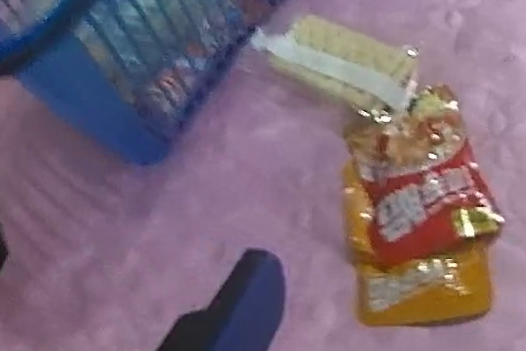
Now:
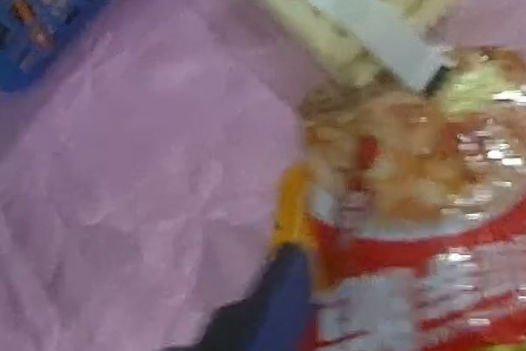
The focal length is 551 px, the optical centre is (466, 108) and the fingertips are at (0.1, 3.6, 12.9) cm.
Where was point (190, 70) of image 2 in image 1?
[277, 128]
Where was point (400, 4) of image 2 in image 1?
[386, 72]
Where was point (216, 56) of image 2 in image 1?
[289, 118]
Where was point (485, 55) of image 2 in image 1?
[431, 89]
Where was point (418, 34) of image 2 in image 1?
[398, 85]
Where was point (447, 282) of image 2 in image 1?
[432, 186]
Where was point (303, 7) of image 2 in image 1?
[336, 82]
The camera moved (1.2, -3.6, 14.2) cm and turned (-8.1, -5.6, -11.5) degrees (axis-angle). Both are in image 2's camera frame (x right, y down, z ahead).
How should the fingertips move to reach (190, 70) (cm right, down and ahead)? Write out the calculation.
Match in image 1: (277, 128)
Lens distortion: too large to triangulate
Depth ≈ 14.9 cm
Right of the camera ≈ -8.2 cm
Down from the camera ≈ -1.1 cm
From the fingertips = (right, down, depth) - fingertips = (-8.2, -1.1, 14.9) - (0.1, 3.6, 12.9) = (-8.3, -4.7, 2.0) cm
Would closing now pinch that exact spot? no
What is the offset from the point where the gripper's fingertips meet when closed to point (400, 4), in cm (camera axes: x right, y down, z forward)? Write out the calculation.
Match in image 1: (386, 72)
Lens distortion: small
Without the rotation = (386, 72) rotated by (8.1, 5.6, 11.5) degrees = (456, -17)
Shift in x = 456 - 400 = 56 px
Pixels from centre = 456 - 466 = -10 px
Depth = (focal length · move right - pixels from centre · move ahead) / shift = (551 · 1.2 - (-10) · 14.2) / 56 = (661.2 - (-142)) / 56 = 803.2 / 56 = 14.3 cm
Right of the camera = (x - centre x) · depth / focal length = (400 - 466) · 14.3 / 551 = -1.7 cm
Down from the camera = (y - centre y) · depth / focal length = (4 - 108) · 14.3 / 551 = -2.7 cm
From the fingertips = (right, down, depth) - fingertips = (-1.7, -2.7, 14.3) - (0.1, 3.6, 12.9) = (-1.8, -6.3, 1.4) cm
Would closing now pinch that exact spot? no
